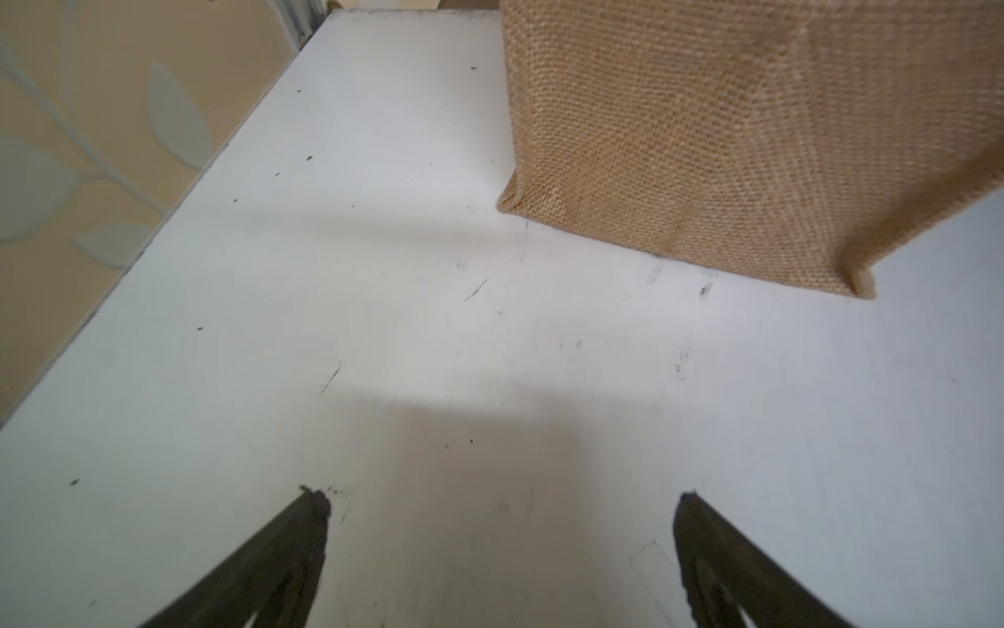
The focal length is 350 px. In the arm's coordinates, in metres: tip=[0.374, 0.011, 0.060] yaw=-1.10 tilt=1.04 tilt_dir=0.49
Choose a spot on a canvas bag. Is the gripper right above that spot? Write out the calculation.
Canvas bag: at (733, 135)
Spot straight below the gripper: (506, 522)
Offset right in the picture ≈ 0.080 m
Offset up in the picture ≈ 0.100 m
Picture right, in the arm's axes = (cos(yaw), sin(yaw)) = (cos(-1.10), sin(-1.10)) = (0.454, -0.891)
Picture up, in the arm's axes = (-sin(yaw), cos(yaw)) = (0.891, 0.454)
Move = offset right × picture right + offset up × picture up = 0.080 × (0.454, -0.891) + 0.100 × (0.891, 0.454) = (0.125, -0.026) m
Target = tip + move = (0.374, 0.011) + (0.125, -0.026) = (0.499, -0.015) m
Length of the move = √(0.125² + (-0.026)²) = 0.128 m
Lined up (within 0.02 m)? 0.128 ≥ 0.02, so no
